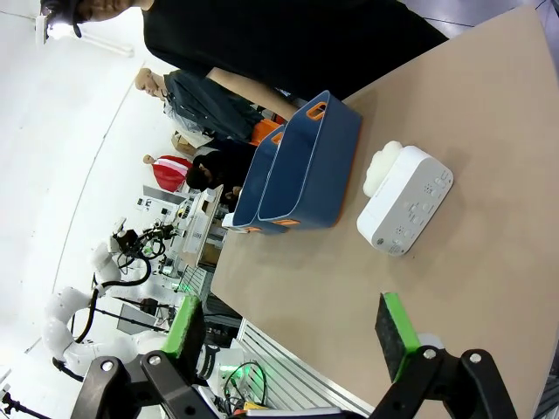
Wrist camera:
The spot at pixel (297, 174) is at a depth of 77.1 centimeters.
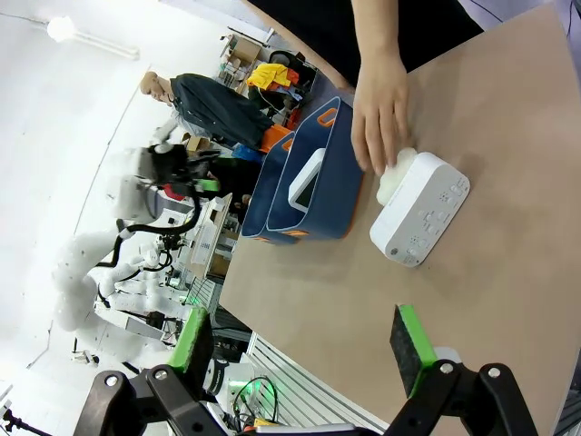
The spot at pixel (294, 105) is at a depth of 431.6 centimeters.
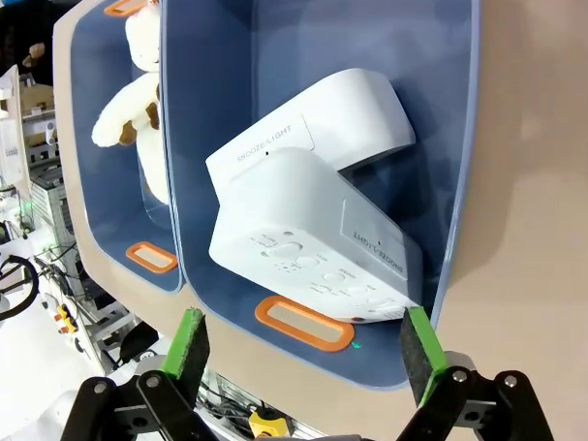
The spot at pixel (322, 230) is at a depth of 15.2 centimeters.
